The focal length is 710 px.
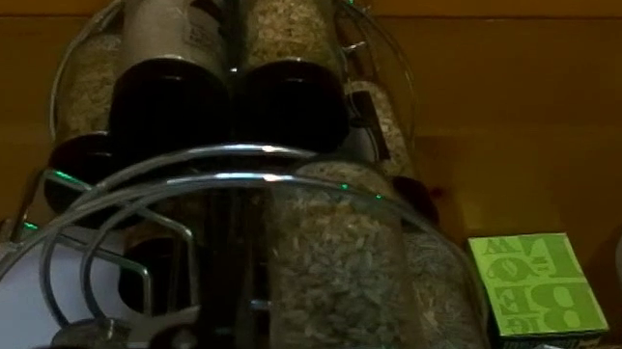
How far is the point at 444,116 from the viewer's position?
0.402 metres

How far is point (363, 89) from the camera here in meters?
0.343

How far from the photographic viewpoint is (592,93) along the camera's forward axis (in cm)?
39.8

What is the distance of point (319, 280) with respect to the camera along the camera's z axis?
0.616ft

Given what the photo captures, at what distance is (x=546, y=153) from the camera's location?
42.5 cm

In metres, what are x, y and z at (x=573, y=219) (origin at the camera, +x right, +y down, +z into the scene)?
(0.172, 0.030, 0.465)

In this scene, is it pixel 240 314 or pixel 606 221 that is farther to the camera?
pixel 606 221

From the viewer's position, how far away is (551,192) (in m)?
0.448

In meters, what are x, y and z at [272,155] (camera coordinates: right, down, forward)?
(-0.012, -0.006, 0.227)

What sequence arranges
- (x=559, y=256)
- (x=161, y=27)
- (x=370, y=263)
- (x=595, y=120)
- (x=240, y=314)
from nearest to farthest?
1. (x=240, y=314)
2. (x=370, y=263)
3. (x=161, y=27)
4. (x=595, y=120)
5. (x=559, y=256)

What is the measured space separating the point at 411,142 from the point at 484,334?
20.3 cm

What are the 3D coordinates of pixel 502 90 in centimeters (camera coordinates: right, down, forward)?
(10.6, -4.7, 39.2)

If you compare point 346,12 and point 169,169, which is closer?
point 169,169

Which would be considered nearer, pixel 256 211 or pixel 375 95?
pixel 256 211

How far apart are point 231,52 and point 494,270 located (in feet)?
0.821

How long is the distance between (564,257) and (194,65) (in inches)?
11.95

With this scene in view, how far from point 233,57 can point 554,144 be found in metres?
0.227

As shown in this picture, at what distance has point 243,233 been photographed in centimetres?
21.9

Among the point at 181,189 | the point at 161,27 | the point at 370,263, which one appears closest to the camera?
the point at 370,263

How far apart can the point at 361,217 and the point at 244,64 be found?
9.4 centimetres

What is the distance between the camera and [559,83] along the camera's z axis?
1.286ft

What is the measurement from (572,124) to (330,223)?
0.261 metres

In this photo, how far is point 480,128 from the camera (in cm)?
41.0
